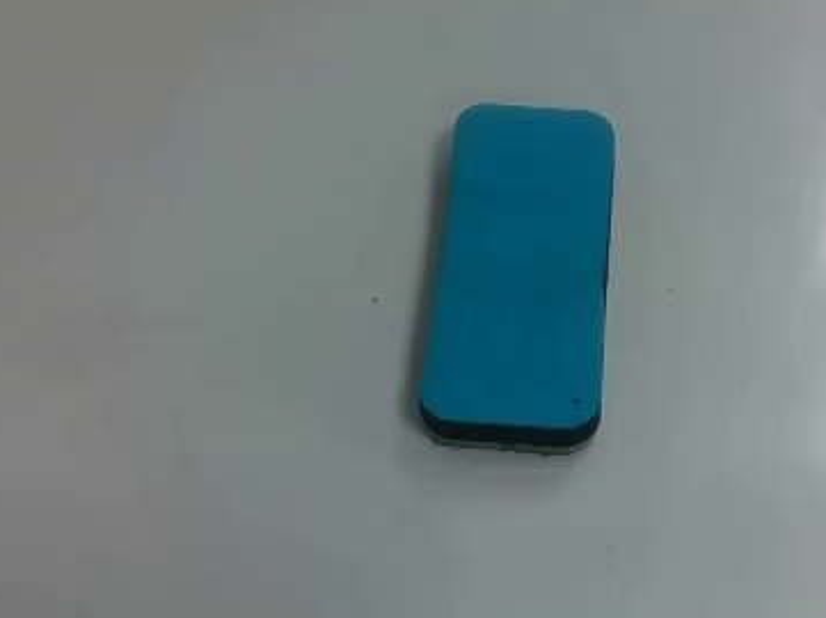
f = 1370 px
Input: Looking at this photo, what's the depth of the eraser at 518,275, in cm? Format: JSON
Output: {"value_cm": 39.6}
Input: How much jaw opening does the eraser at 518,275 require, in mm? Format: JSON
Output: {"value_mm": 49}
